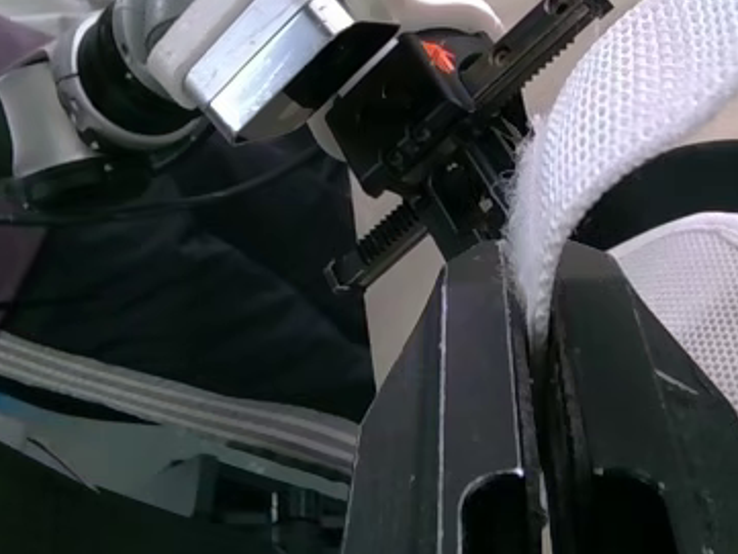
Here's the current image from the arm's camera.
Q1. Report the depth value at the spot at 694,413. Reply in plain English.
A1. I'd estimate 64 millimeters.

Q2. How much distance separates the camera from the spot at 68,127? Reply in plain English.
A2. About 355 millimeters.

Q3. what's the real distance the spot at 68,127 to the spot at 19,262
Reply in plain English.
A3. approx 366 millimeters

